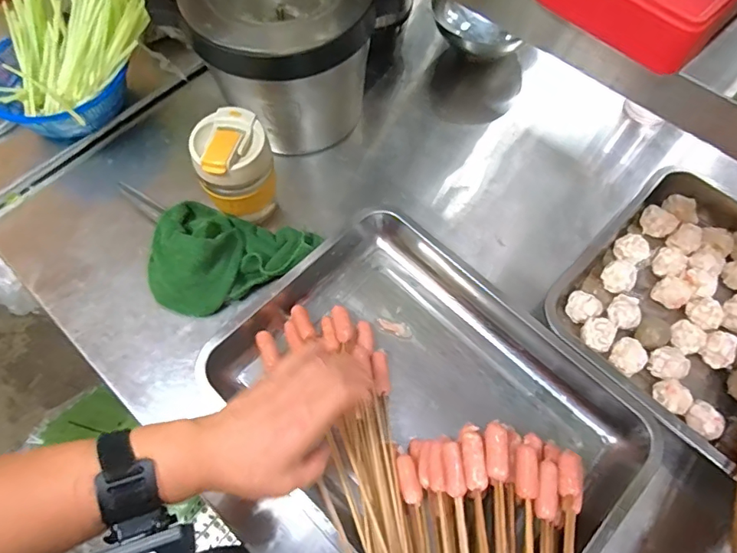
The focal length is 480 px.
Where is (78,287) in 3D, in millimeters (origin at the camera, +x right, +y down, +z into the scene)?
(-340, 13, 569)

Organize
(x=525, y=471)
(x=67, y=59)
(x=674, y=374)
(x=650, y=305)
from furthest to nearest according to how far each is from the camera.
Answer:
(x=67, y=59)
(x=650, y=305)
(x=674, y=374)
(x=525, y=471)

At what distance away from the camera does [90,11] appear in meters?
0.608

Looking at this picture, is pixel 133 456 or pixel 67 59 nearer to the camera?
pixel 133 456

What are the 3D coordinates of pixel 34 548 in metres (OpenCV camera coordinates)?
(-0.206, 0.167, 0.299)

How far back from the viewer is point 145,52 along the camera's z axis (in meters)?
0.683

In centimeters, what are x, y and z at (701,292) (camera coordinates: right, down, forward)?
(37.0, 1.7, 53.9)

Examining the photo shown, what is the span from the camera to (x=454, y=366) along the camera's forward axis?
0.526 metres

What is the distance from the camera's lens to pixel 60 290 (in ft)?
1.860

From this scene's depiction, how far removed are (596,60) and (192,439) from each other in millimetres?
651

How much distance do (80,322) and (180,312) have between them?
0.376ft

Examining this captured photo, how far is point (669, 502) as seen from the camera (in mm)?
469

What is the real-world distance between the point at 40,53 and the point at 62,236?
0.249 metres

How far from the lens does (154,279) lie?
0.548 meters

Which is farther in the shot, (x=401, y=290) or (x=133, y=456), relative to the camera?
(x=401, y=290)

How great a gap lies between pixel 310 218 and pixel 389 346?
198 mm

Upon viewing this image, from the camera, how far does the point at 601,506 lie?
44.3 cm

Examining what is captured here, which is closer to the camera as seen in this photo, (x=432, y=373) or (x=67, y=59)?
(x=432, y=373)

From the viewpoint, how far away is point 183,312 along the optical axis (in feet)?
1.790

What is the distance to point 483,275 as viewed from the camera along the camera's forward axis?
581 millimetres

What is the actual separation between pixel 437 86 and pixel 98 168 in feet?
1.703

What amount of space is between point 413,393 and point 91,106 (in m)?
0.528

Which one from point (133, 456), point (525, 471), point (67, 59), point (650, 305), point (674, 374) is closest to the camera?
point (133, 456)
